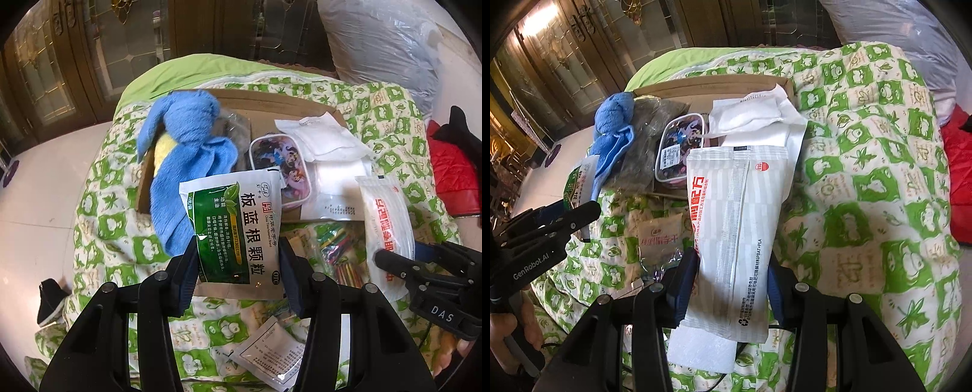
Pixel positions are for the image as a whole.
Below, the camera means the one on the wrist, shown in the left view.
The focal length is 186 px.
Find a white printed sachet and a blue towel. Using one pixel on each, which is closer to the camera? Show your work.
White printed sachet: pixel (271, 355), depth ≈ 14.1 cm
Blue towel: pixel (192, 144), depth ≈ 17.0 cm
Comparison: 14.1 < 17.0
Answer: white printed sachet
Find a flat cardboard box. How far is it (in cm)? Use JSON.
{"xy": [289, 102], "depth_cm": 27.8}
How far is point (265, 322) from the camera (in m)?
0.165
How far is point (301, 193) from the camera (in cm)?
20.9
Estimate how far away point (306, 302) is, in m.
0.065
